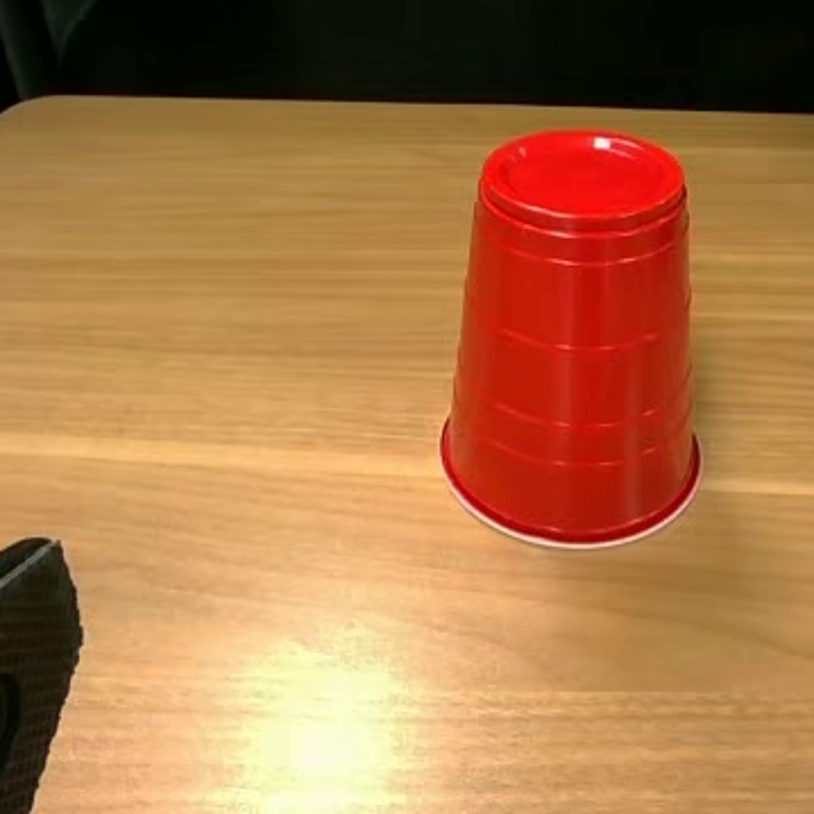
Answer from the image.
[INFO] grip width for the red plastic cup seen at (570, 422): 2.8 in
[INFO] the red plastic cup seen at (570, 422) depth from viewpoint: 10.8 in
